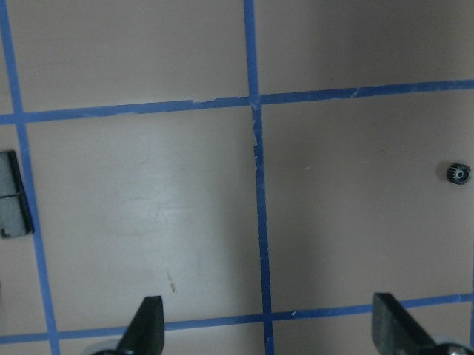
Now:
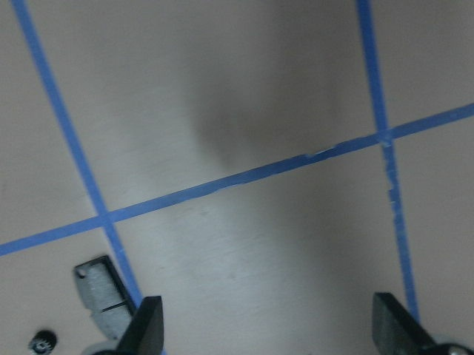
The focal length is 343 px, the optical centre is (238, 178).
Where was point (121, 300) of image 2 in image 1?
[14, 192]
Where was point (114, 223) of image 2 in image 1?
[26, 123]
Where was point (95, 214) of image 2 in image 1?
[12, 111]
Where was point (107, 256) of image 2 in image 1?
[13, 151]
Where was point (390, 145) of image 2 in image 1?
[259, 109]
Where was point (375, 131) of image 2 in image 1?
[248, 94]
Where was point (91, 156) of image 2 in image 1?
[20, 63]
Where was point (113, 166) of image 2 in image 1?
[36, 75]
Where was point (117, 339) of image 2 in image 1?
[4, 229]
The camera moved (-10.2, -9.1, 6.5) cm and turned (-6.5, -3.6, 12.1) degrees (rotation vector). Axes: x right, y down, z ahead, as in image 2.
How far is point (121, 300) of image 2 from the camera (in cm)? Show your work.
Same point in image 1: (14, 192)
Lens distortion: small
With the camera's turn undone = (14, 192) rotated by (6.5, 3.6, -12.1) degrees = (48, 196)
Shift in y = 196 - 300 = -104 px
Pixels from centre = 196 - 178 = 18 px
Depth = (focal length * move down - pixels from centre * move ahead) / shift = (343 * (-9.1) - 18 * 6.5) / (-104) = (-3121.3 - 117) / (-104) = -3238.3 / (-104) = 31.1 cm
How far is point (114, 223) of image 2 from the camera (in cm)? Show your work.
Same point in image 1: (26, 123)
Lens distortion: small
With the camera's turn undone = (26, 123) rotated by (6.5, 3.6, -12.1) degrees = (41, 128)
Shift in y = 128 - 223 = -95 px
Pixels from centre = 128 - 178 = -50 px
Depth = (focal length * move down - pixels from centre * move ahead) / shift = (343 * (-9.1) - (-50) * 6.5) / (-95) = (-3121.3 - (-325)) / (-95) = -2796.3 / (-95) = 29.4 cm
